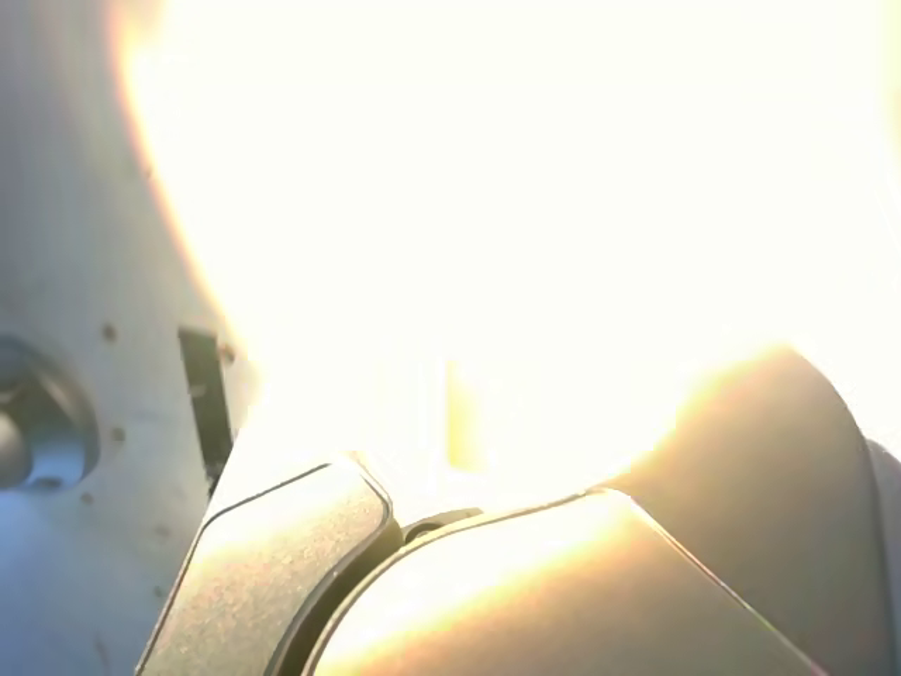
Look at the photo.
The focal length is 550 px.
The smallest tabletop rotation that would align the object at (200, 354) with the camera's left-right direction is 87°.
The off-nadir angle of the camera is 30°.
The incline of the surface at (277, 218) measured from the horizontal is 0°.
